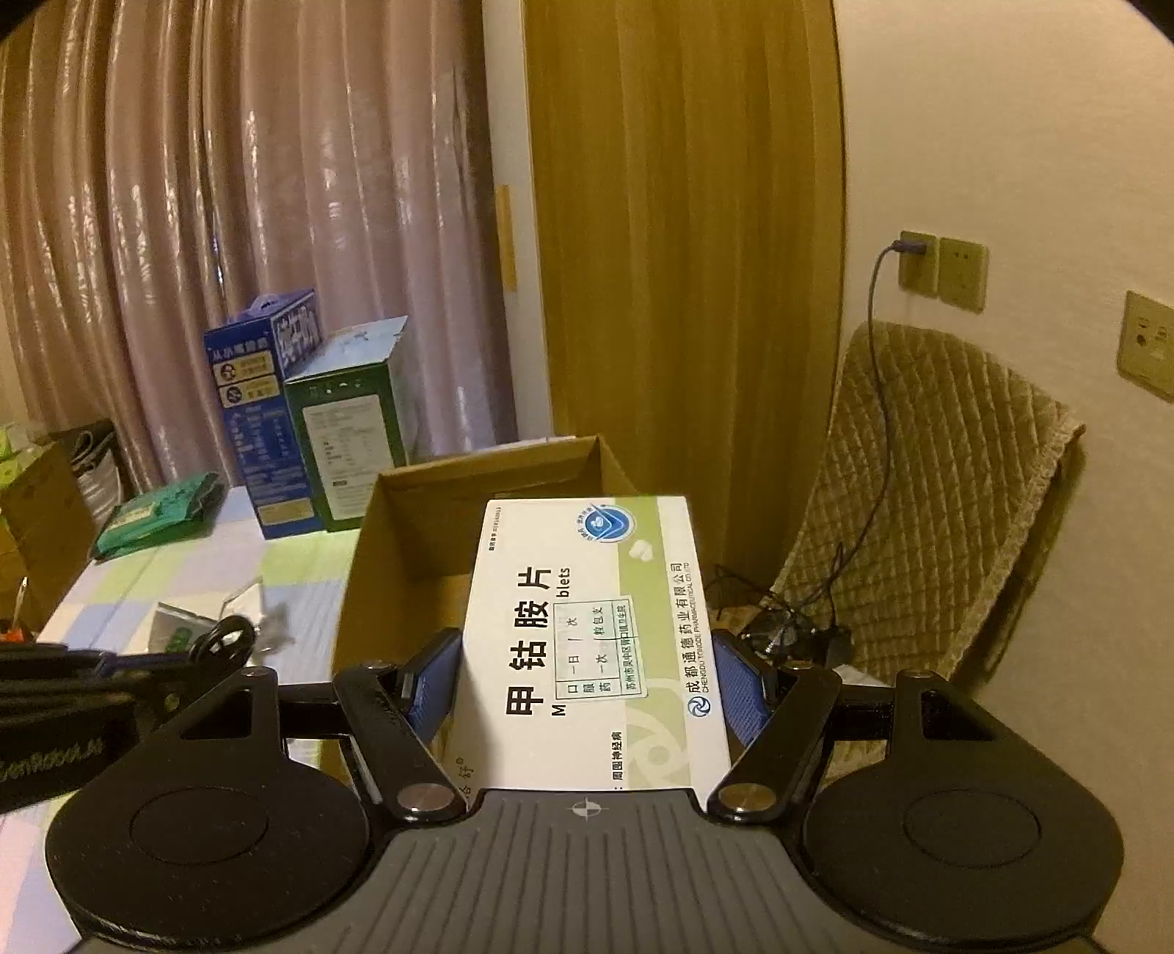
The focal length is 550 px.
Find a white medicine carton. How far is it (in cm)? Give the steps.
Location: (595, 632)
Opposite edges: (463, 644), (712, 652)
Size in pixels = √((712 - 463)² + (652 - 644)²) = 249 px
True size ≈ 6.2 cm
Distance from the camera = focal length × true size / size in pixels = 550 × 6.2 / 249 = 13.7 cm
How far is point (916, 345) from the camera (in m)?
0.611
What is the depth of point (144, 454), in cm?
135.6
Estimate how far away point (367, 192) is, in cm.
123.8
